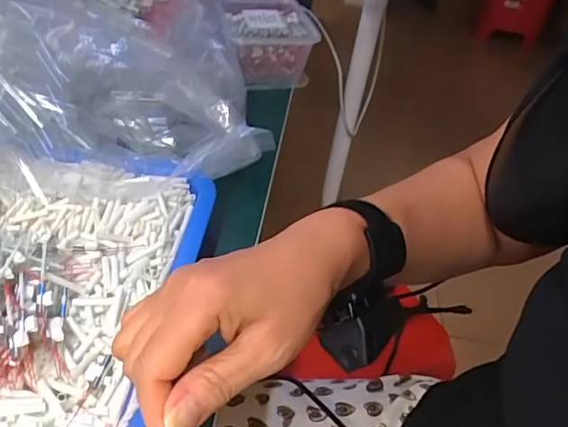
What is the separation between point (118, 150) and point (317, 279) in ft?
0.831

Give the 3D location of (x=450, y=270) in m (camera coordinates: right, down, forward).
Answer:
(0.125, 0.043, 0.399)

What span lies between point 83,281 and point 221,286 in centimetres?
15.5

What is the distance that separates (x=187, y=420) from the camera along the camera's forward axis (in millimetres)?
229

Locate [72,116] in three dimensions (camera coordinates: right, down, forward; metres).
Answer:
(-0.187, -0.086, 0.451)

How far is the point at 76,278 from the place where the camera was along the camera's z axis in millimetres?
351

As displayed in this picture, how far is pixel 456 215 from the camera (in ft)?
1.237

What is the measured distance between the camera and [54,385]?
0.295 m

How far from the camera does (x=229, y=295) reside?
0.241 metres

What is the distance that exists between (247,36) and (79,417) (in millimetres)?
491

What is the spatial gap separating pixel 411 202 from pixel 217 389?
19.1cm

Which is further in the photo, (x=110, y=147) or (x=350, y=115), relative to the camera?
(x=350, y=115)

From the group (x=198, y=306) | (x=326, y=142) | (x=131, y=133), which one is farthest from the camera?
(x=326, y=142)

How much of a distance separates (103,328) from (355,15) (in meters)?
2.041

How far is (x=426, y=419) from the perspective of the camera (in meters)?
0.456

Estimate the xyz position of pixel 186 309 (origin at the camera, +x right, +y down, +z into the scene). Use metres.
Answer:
(-0.045, 0.044, 0.237)

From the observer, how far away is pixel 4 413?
272mm

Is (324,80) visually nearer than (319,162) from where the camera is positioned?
Yes

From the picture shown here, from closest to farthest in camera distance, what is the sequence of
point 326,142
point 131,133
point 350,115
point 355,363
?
point 355,363 < point 131,133 < point 350,115 < point 326,142

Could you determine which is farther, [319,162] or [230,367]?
[319,162]

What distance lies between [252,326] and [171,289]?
0.147ft

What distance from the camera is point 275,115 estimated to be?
73.1cm

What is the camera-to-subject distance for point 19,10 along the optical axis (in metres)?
0.391
